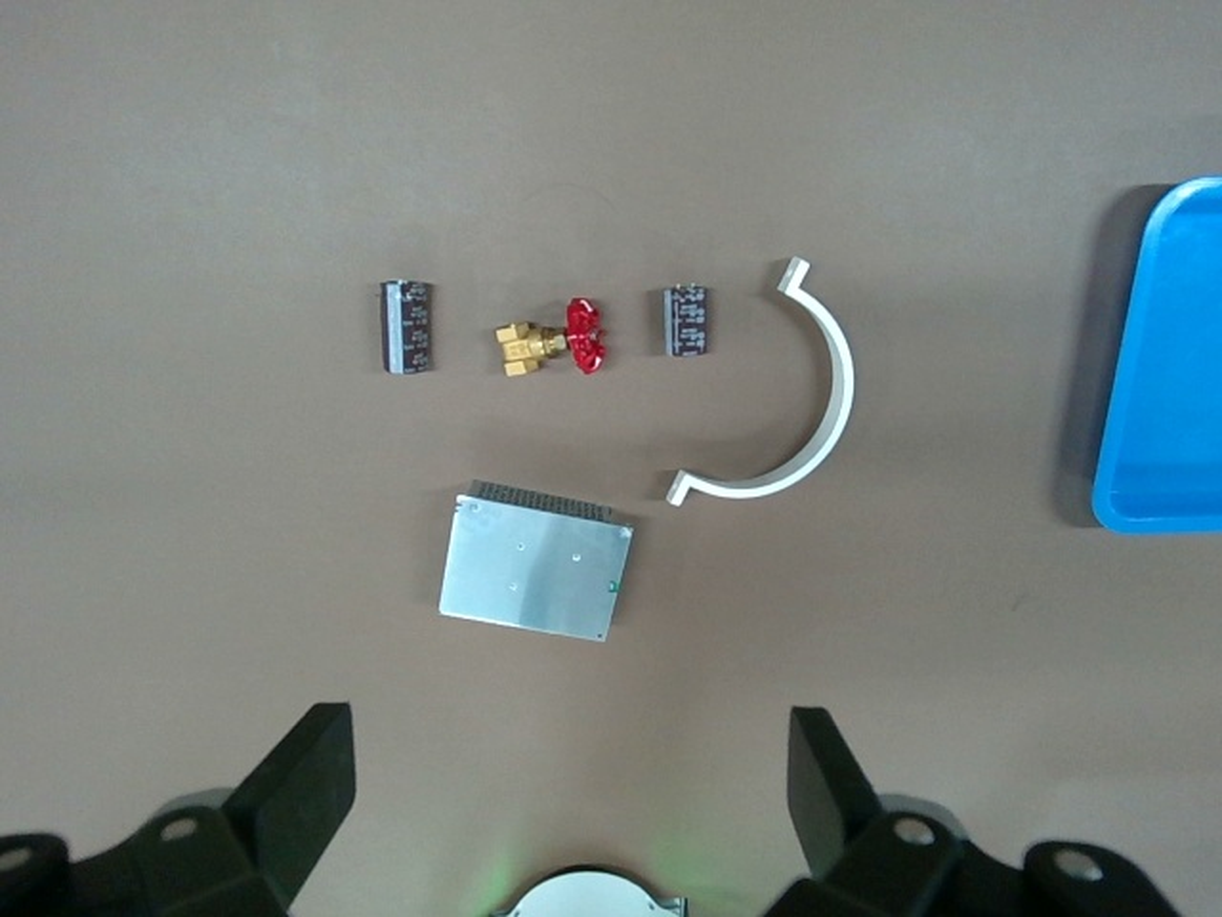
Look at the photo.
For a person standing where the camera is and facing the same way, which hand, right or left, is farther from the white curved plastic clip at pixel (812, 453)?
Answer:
left
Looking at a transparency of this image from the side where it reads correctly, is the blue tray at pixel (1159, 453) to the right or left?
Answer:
right
